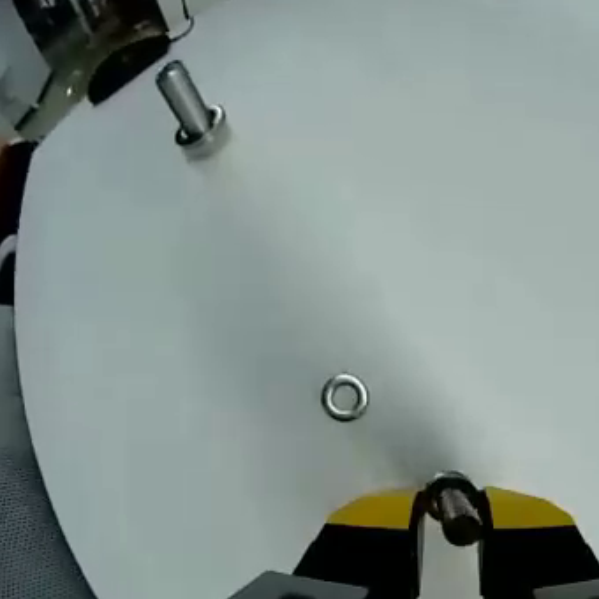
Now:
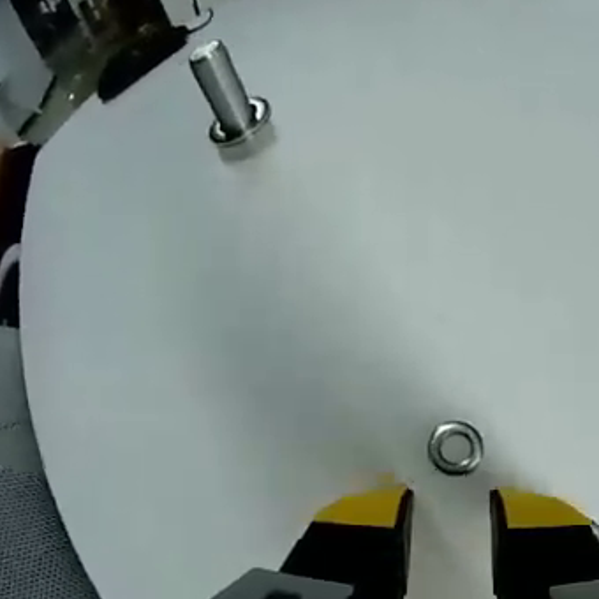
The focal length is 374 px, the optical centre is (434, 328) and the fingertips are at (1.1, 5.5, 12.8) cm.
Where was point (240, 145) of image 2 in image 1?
[201, 146]
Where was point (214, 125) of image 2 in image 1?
[179, 130]
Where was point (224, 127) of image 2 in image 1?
[187, 131]
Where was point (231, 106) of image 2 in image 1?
[191, 113]
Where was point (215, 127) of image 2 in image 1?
[180, 131]
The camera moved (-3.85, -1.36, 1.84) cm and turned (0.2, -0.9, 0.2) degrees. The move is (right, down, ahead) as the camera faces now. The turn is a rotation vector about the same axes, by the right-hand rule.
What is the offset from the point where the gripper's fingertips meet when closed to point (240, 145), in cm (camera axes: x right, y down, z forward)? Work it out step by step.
In image 1: (201, 146)
Lens distortion: too large to triangulate
Estimated depth ≈ 15.9 cm
Right of the camera ≈ -10.2 cm
Down from the camera ≈ -9.6 cm
From the fingertips = (right, down, depth) − fingertips = (-10.2, -9.6, 15.9) − (1.1, 5.5, 12.8) = (-11.3, -15.1, 3.1) cm
Would closing now pinch that exact spot? no
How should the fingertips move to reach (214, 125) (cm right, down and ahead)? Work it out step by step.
In image 1: (179, 130)
Lens distortion: too large to triangulate
Estimated depth ≈ 15.6 cm
Right of the camera ≈ -12.1 cm
Down from the camera ≈ -11.1 cm
From the fingertips = (right, down, depth) − fingertips = (-12.1, -11.1, 15.6) − (1.1, 5.5, 12.8) = (-13.2, -16.6, 2.8) cm
Would closing now pinch that exact spot? no
